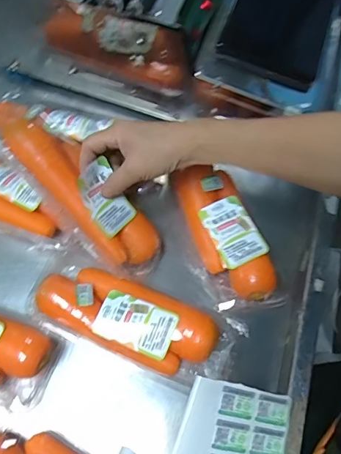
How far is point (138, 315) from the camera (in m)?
0.43
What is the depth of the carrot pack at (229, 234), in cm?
50.4
